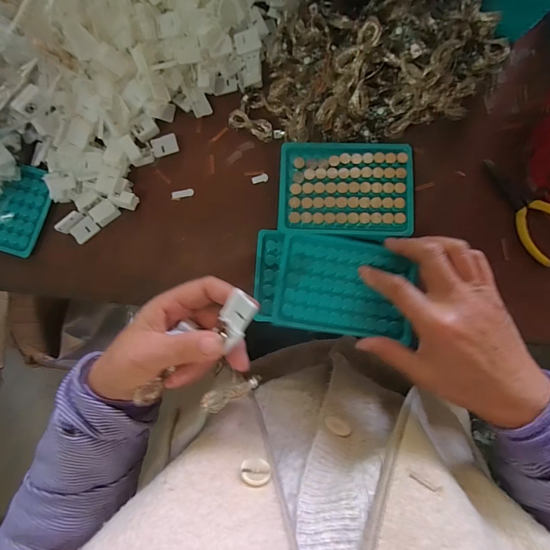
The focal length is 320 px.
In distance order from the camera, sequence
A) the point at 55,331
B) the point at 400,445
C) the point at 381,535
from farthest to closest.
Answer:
the point at 55,331 → the point at 400,445 → the point at 381,535

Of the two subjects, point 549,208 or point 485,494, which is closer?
point 485,494

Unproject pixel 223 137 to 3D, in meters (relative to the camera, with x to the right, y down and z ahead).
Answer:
(-0.057, -0.153, 0.359)

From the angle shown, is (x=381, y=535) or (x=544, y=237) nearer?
(x=381, y=535)

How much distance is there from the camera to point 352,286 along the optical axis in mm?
315

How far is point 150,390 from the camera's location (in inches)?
10.21

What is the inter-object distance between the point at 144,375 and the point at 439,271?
24.2 cm

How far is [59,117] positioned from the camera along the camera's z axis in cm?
33.3

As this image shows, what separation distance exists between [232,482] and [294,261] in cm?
19.0

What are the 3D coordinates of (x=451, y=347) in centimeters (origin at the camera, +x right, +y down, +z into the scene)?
(13.1, 5.4, 24.0)

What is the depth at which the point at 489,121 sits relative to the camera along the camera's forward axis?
0.353m

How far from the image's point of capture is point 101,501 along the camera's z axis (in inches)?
10.93

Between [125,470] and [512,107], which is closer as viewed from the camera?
[125,470]

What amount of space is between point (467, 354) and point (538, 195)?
0.214 metres

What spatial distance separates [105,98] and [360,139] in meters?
0.259

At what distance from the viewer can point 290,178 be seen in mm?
328

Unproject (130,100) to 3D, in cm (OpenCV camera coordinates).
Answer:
(-14.5, -17.6, 32.6)

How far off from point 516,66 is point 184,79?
1.211ft

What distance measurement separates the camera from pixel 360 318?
0.311 meters

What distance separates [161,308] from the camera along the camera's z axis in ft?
0.851

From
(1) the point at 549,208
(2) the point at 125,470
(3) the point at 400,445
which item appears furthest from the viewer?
(1) the point at 549,208

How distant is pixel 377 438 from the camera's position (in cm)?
29.8

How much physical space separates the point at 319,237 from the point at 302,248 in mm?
20
